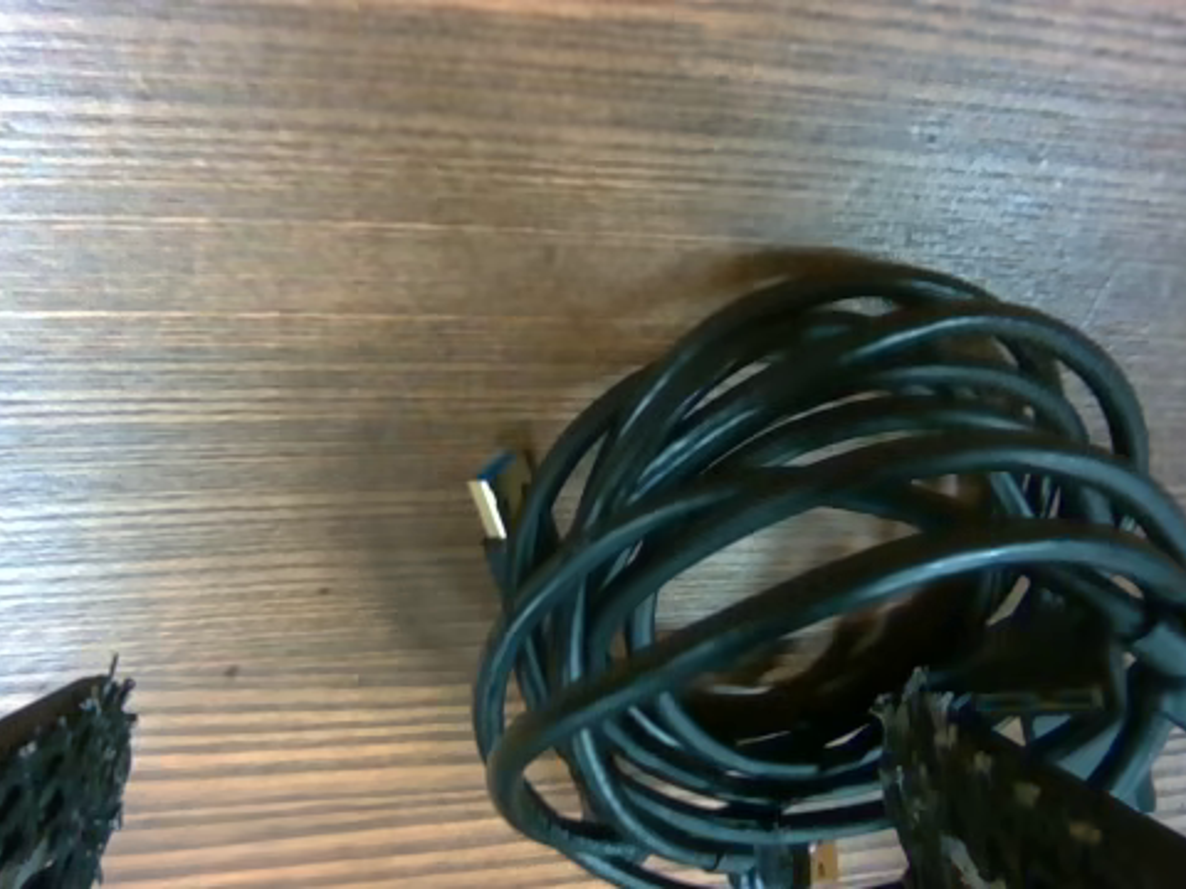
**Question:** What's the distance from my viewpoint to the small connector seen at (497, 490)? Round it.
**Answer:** about 6 inches

